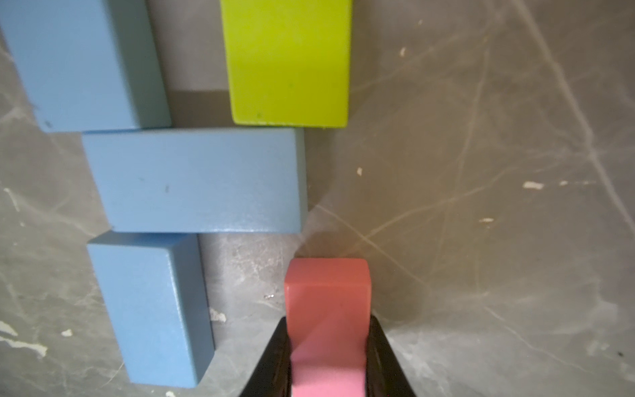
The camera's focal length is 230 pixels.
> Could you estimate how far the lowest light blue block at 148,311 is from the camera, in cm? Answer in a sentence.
In camera coordinates, the lowest light blue block at 148,311 has a depth of 8.2 cm.
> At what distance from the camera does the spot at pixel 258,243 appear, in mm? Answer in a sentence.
The estimated depth of the spot at pixel 258,243 from the camera is 87 mm.
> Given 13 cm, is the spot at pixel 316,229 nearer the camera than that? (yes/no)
yes
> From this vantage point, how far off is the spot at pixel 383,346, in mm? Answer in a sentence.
From where the picture was taken, the spot at pixel 383,346 is about 74 mm away.
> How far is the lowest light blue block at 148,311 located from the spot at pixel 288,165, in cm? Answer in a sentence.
As the crow flies, the lowest light blue block at 148,311 to the spot at pixel 288,165 is 7.2 cm.
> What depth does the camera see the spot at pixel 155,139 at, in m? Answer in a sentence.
The spot at pixel 155,139 sits 0.063 m from the camera.
